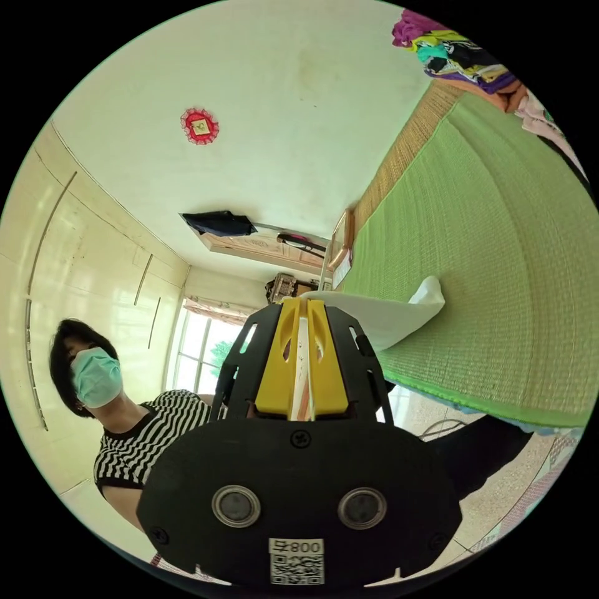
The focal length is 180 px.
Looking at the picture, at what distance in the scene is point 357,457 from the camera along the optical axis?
0.04m

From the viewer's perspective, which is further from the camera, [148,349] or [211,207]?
[148,349]

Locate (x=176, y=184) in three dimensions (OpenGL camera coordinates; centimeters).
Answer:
(-113.6, 107.9, -110.9)

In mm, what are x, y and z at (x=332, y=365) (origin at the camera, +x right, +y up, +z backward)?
(13, -27, -76)

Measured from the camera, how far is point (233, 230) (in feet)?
5.18

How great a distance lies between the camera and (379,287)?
2.207 feet

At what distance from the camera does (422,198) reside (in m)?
0.44

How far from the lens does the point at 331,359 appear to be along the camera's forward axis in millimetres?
78

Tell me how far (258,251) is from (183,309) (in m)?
2.51

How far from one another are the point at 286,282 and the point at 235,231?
1.40m

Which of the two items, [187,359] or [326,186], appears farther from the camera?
[187,359]

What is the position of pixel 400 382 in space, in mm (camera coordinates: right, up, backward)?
(257, -205, -402)

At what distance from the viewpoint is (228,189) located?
119.3 centimetres

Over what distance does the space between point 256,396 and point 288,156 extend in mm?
1223

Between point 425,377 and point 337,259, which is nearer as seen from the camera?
point 425,377

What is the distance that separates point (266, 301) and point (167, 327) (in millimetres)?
2357

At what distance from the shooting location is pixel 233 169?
976 mm

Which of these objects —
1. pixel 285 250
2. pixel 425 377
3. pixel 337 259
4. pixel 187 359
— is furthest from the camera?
pixel 187 359

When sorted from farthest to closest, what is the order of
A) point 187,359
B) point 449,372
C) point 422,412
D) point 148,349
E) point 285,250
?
point 187,359
point 148,349
point 285,250
point 422,412
point 449,372

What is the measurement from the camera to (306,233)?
5.538 ft

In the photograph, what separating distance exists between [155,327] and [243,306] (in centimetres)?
196.4

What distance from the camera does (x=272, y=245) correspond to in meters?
2.15
